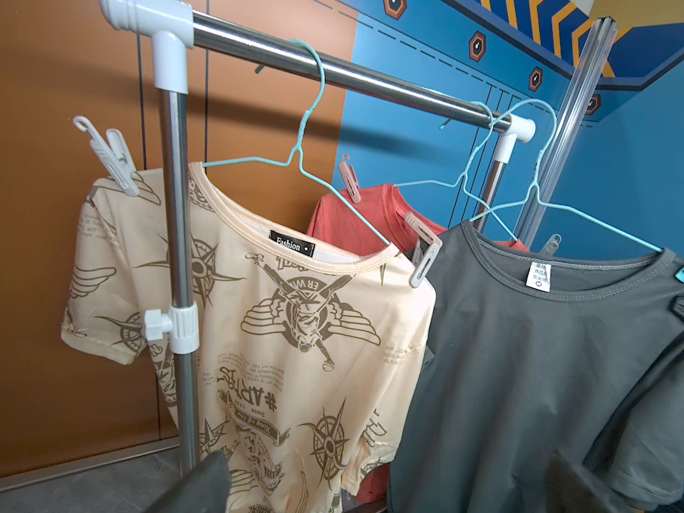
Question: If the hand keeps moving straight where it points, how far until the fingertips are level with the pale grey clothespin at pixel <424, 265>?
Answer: around 26.9 cm

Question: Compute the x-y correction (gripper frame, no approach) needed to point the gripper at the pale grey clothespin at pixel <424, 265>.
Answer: 3.9 cm right; 5.9 cm down

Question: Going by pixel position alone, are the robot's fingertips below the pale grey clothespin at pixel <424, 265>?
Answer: yes

